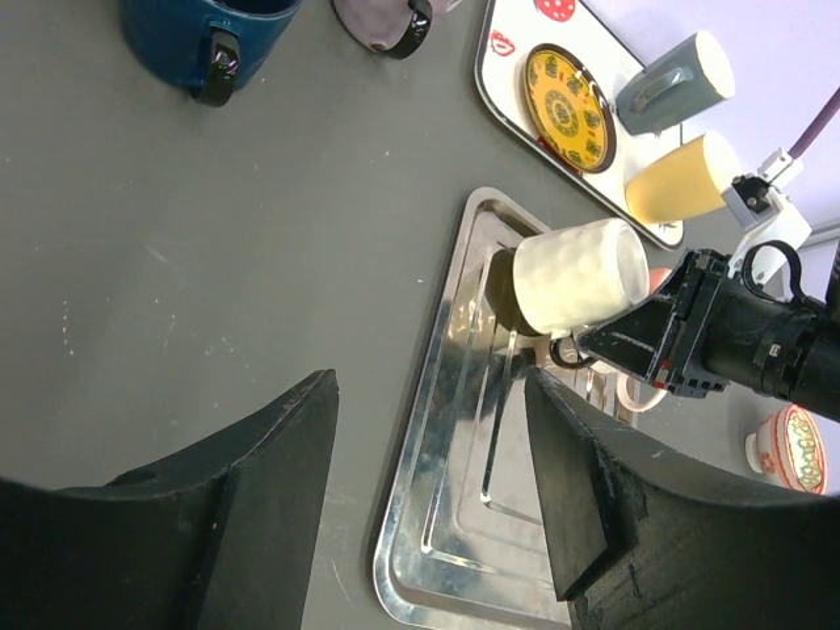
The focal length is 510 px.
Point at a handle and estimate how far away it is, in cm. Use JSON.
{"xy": [217, 91], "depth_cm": 27.1}
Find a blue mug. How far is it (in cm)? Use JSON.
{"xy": [205, 46], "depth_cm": 27.5}
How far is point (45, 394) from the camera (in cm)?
24.7
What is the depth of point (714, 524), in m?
0.048
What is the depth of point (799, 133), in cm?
73.6
